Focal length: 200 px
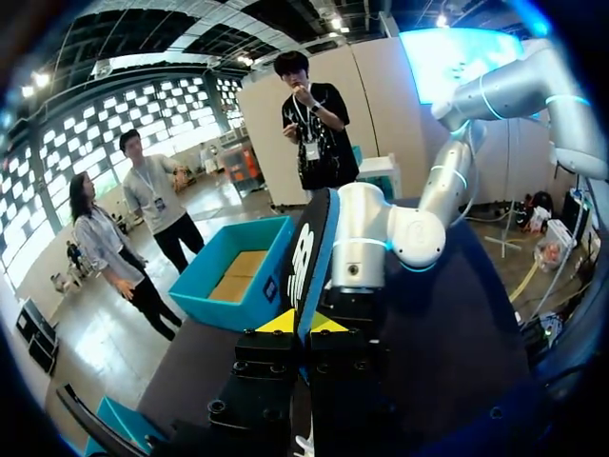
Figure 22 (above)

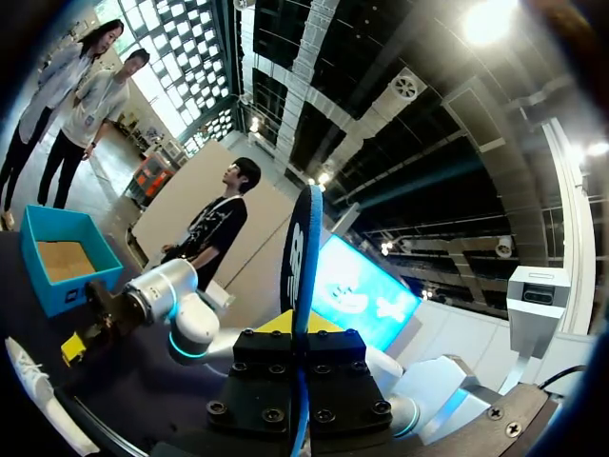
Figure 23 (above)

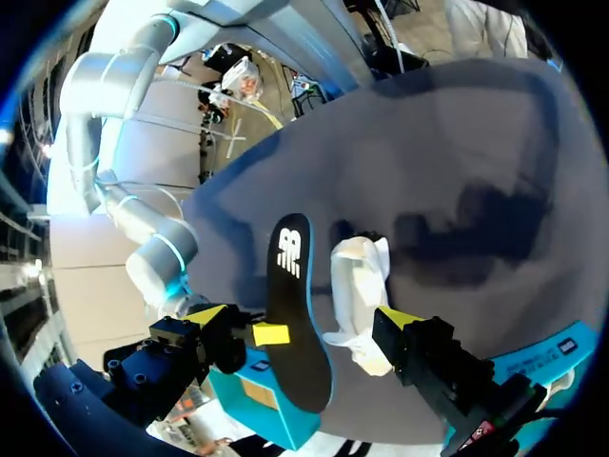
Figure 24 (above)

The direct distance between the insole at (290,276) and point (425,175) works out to 30.1 cm.
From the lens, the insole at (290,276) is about 22.0 cm away.
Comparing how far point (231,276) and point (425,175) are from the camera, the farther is point (231,276).
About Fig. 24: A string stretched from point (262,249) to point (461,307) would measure 50.3 cm.
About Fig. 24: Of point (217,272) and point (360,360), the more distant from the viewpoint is point (217,272).
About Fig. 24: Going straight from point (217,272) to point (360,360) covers 57.1 cm.
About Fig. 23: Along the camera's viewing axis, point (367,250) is 746.8 cm out.
